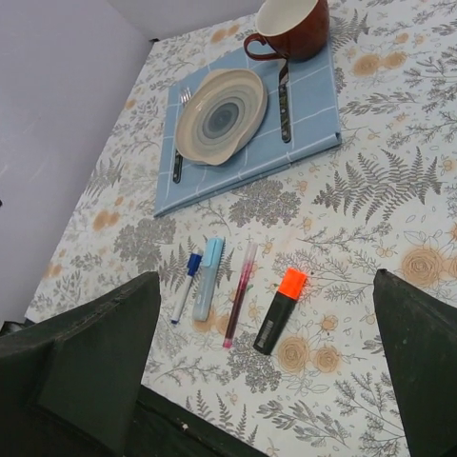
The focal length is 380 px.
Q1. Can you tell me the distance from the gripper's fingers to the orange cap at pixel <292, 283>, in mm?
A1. 303 millimetres

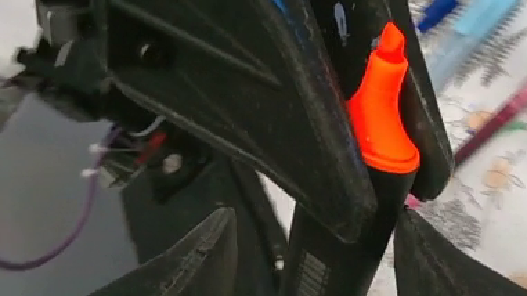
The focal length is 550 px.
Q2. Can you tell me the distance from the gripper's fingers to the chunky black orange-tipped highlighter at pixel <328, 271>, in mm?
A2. 17 millimetres

